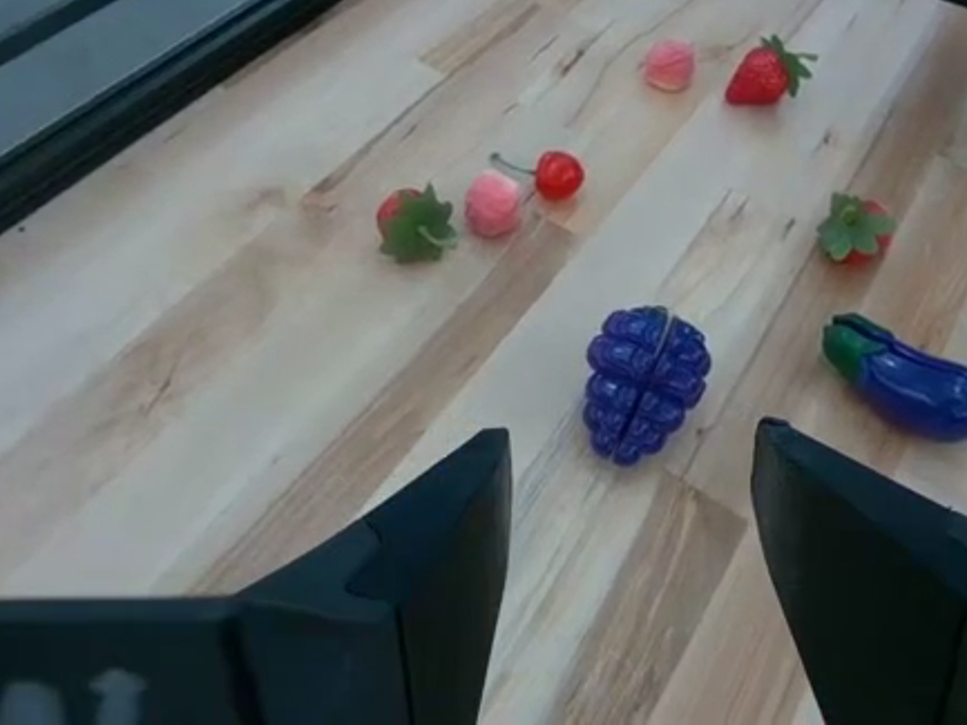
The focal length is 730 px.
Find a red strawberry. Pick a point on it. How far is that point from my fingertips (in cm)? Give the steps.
Where the fingertips would meet: pixel (628, 457), depth ≈ 11.0 cm
Red strawberry: pixel (769, 74), depth ≈ 40.9 cm
Ahead = object depth - fingertip depth = 40.9 - 11.0 = 29.9 cm
Right of the fingertips ≈ 10.8 cm
Down from the fingertips ≈ -16.5 cm
Total distance = √(ahead² + right² + down²) = √(29.9² + 10.8² + (-16.5)²) = 35.8 cm
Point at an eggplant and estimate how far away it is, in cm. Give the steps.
Position in the image: (923, 391)
Opposite edges: (886, 417), (918, 351)
Size in the image = √((918 - 886)² + (417 - 351)²) = 73 px
Physical size ≈ 3.1 cm
Depth = focal length × physical size / size in the image = 730 × 3.1 / 73 = 31.0 cm
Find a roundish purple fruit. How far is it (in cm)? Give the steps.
Position in the image: (650, 360)
Opposite edges: (594, 447), (679, 319)
Size in the image = √((679 - 594)² + (447 - 319)²) = 154 px
Physical size ≈ 6.1 cm
Depth = focal length × physical size / size in the image = 730 × 6.1 / 154 = 28.9 cm
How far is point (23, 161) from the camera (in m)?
0.342
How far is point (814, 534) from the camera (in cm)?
8.4
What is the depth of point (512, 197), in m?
0.348
